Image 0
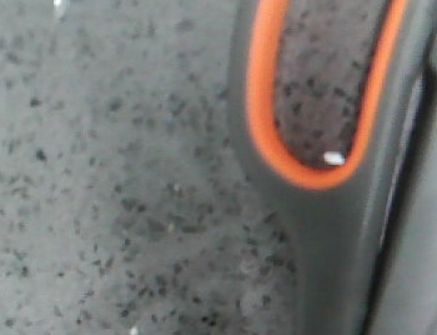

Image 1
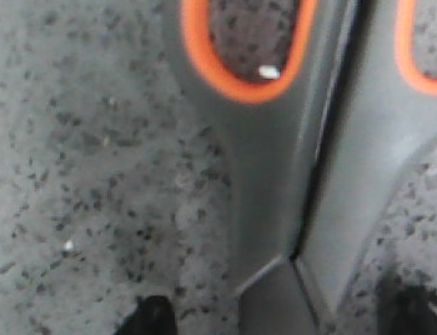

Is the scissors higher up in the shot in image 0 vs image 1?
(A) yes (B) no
B
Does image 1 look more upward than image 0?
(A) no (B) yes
A
